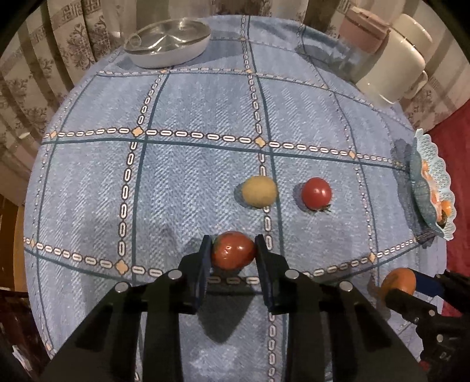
If you set aside whichever of the red tomato seen at column 315, row 191 and the pink-lidded jar is farther from the camera, is the red tomato seen at column 315, row 191 what remains?
(A) yes (B) no
(A) yes

Suppose two copies of the pink-lidded jar slid sideways at the same speed in opposite directions. Which way, right or left, is the one that exits the photo first going?
(A) right (B) left
(A) right

A point further along the ray from the yellow-green fruit seen at column 258, row 190 past the pink-lidded jar lies on which side of the pink-lidded jar, right or left?
(A) left (B) right
(B) right

In pixel coordinates where y counts downward from the top row, which of the red tomato seen at column 315, row 191 or the pink-lidded jar has the smaller y value?
(A) the red tomato (B) the pink-lidded jar
(B) the pink-lidded jar

Suppose the red tomato seen at column 315, row 191 were placed in the pink-lidded jar's spot. Would it appear smaller in the camera image than it does now?
(A) yes (B) no
(A) yes

